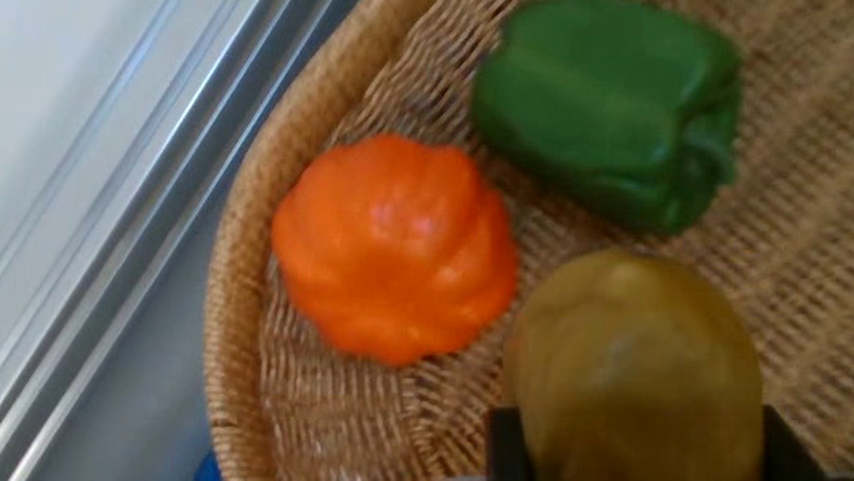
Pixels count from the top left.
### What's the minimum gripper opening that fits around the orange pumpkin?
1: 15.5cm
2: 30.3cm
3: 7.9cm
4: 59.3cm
3

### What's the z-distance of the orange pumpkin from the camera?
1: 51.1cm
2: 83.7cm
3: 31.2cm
3

